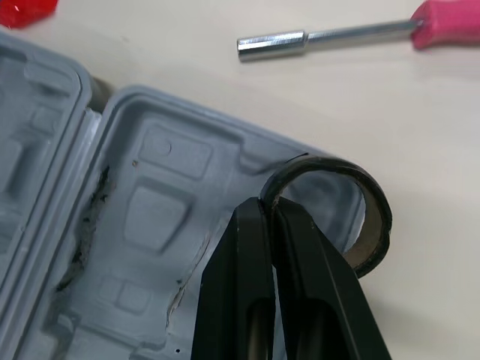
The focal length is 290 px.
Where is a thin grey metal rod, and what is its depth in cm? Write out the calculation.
Location: (289, 43)
Edge pixels: (238, 50), (420, 25)
Size in the image = √((420 - 238)² + (50 - 25)²) = 184 px
Actual size ≈ 8.0 cm
Depth = focal length × actual size / size in the image = 290 × 8.0 / 184 = 12.6 cm
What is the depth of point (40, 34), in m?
0.144
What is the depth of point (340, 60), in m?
0.134
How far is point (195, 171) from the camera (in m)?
0.129
